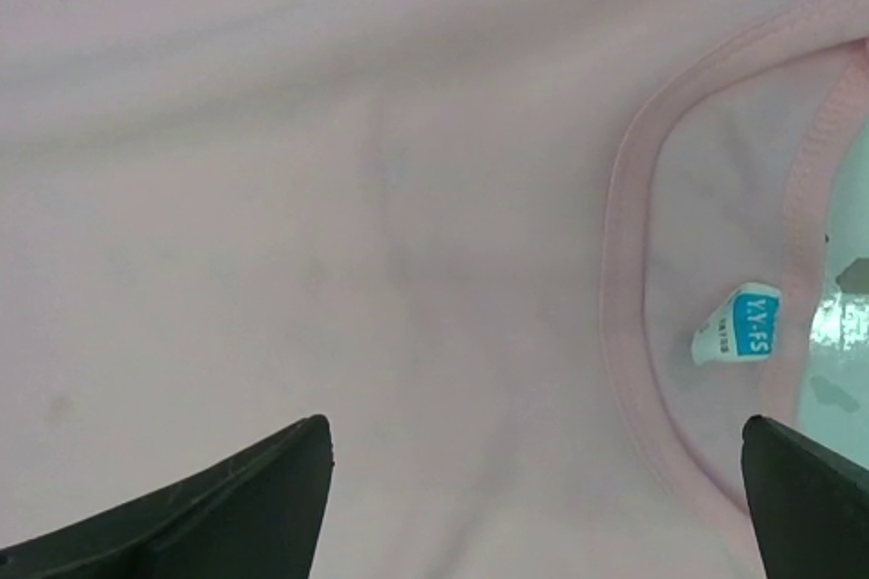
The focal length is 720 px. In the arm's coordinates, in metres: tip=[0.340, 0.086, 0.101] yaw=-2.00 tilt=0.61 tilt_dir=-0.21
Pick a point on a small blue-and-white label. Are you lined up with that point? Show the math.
Small blue-and-white label: pixel (739, 324)
Spot straight below the gripper: (579, 326)
Offset right in the image ≈ 0.051 m
Offset up in the image ≈ 0.004 m
Image right, in the arm's axes = (cos(yaw), sin(yaw)) = (cos(-2.00), sin(-2.00)) = (-0.416, -0.909)
Image up, in the arm's axes = (-sin(yaw), cos(yaw)) = (0.909, -0.416)
Move = offset right · image right + offset up · image up = 0.051 · (-0.416, -0.909) + 0.004 · (0.909, -0.416) = (-0.018, -0.048) m
Target = tip + move = (0.340, 0.086) + (-0.018, -0.048) = (0.322, 0.038) m
Distance to move = √((-0.018)² + (-0.048)²) = 0.051 m
Lined up (within 0.02 m)? 0.051 ≥ 0.02, so no
